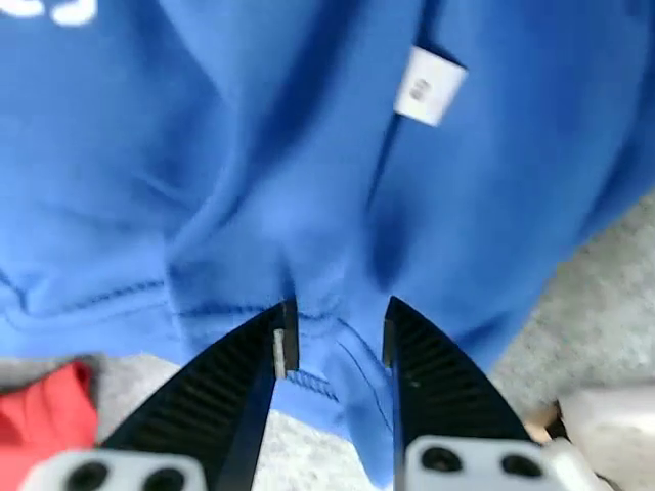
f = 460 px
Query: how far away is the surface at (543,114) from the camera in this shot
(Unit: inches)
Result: 4.6
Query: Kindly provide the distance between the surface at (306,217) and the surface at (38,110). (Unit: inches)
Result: 2.7
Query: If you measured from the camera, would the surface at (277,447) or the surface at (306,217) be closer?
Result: surface at (306,217)
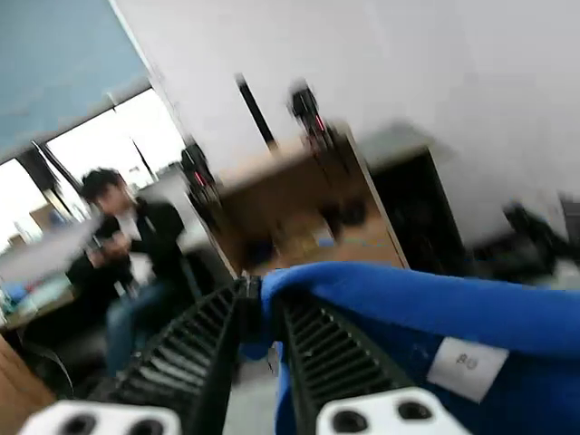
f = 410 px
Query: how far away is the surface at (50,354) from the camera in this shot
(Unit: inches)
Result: 92.8
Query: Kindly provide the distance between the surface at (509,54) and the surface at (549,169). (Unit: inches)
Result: 18.0
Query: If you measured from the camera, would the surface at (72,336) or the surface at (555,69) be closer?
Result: surface at (555,69)
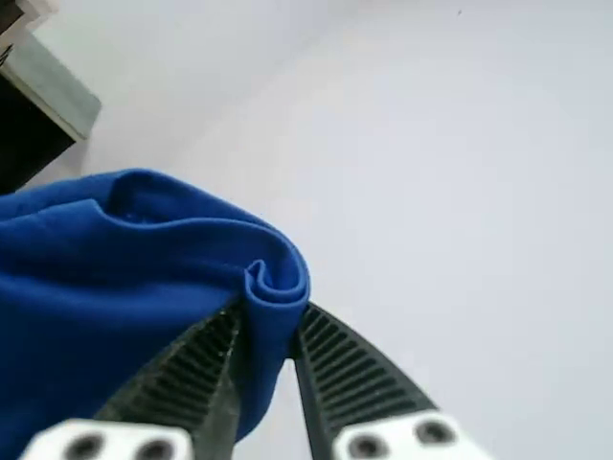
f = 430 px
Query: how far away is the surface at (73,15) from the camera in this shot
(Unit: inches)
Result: 57.8
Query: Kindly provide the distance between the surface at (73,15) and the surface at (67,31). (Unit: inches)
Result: 2.1
